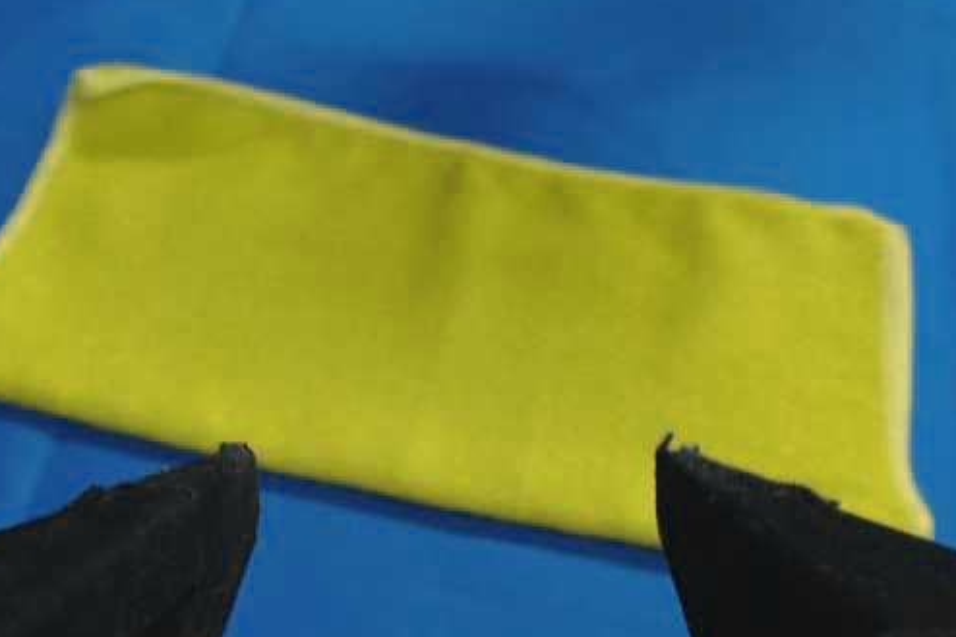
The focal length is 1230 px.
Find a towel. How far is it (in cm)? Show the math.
Position in the image: (432, 328)
Edges: (2, 229), (909, 411)
Span in pixels = √((909 - 2)² + (411 - 229)²) = 925 px
Real span ≈ 28.1 cm
Depth = focal length · real span / span in pixels = 1230 · 28.1 / 925 = 37.4 cm
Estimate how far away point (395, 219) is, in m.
0.39
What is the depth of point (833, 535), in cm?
12.1
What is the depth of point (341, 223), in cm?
39.4
